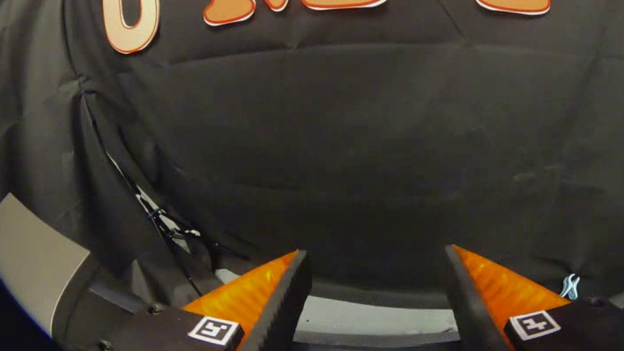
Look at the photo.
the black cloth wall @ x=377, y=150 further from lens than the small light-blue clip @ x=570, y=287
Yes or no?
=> No
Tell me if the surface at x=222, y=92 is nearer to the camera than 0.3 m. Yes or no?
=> No
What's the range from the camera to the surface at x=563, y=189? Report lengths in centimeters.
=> About 49.9 cm
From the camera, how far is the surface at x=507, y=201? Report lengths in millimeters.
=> About 568 mm
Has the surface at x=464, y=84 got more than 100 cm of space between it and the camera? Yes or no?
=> No
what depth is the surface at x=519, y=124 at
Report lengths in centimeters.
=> About 45.2 cm
